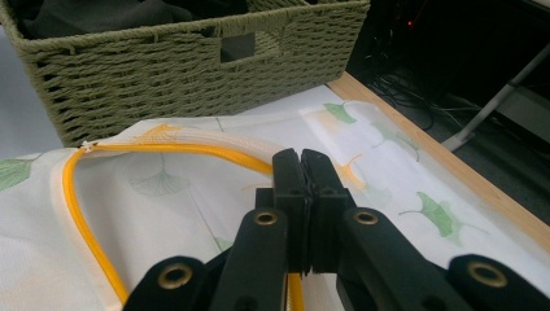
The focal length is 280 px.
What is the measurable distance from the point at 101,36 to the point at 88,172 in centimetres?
12.4

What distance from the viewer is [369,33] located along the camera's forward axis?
1513mm

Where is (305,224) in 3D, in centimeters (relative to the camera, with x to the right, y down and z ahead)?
(0.9, 2.0, 8.3)

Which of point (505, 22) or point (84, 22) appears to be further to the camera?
point (505, 22)

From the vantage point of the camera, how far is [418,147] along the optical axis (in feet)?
1.258

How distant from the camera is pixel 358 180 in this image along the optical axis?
0.317 meters

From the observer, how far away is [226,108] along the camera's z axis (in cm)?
32.6

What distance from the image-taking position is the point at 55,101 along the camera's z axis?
0.207m

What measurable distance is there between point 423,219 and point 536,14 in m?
1.474

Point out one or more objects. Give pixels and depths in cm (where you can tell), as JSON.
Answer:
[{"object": "basket", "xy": [161, 71], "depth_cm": 24.3}, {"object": "orange zipper", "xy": [70, 195]}]

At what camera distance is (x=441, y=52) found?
1.563 meters

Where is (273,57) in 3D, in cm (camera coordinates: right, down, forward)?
(-0.2, -11.1, 32.0)

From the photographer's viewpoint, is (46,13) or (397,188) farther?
(397,188)

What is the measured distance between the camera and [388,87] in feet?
5.745

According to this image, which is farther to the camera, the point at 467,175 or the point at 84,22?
the point at 467,175

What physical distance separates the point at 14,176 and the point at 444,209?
1.368 ft

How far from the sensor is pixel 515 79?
1.249 metres

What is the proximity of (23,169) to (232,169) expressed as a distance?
0.179 m
